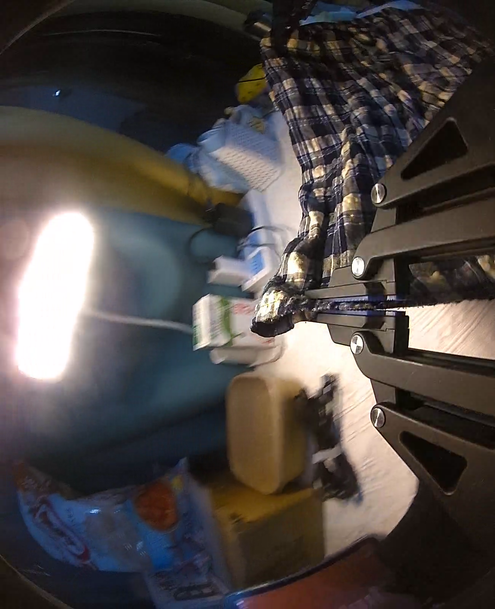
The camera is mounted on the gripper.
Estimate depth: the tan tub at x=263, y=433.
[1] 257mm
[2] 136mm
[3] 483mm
[1] 257mm

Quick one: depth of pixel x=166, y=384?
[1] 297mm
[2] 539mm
[1] 297mm

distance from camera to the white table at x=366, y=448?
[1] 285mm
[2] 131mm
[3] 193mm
[3] 193mm

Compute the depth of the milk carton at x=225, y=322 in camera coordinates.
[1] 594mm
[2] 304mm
[2] 304mm

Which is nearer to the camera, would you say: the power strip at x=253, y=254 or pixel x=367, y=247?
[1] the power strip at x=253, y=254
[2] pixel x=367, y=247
[2] pixel x=367, y=247

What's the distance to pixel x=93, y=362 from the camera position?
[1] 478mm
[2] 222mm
[2] 222mm

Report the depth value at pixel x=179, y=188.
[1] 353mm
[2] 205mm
[1] 353mm

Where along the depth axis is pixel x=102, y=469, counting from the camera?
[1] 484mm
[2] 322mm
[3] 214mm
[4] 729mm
[3] 214mm

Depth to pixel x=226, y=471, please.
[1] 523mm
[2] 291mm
[2] 291mm

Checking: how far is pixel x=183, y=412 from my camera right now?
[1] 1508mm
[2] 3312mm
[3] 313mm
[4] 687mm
[3] 313mm

